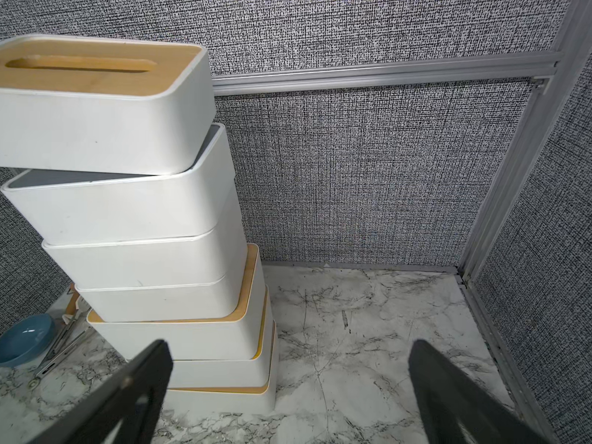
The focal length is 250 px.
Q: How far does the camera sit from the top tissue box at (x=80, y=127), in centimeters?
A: 17.8cm
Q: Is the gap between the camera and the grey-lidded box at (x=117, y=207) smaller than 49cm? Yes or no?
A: yes
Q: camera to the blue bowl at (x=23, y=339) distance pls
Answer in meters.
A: 0.610m
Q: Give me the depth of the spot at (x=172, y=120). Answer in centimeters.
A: 18.3cm
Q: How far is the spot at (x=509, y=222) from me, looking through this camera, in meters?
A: 0.563m
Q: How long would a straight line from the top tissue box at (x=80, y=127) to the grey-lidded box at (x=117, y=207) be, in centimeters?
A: 6.6cm
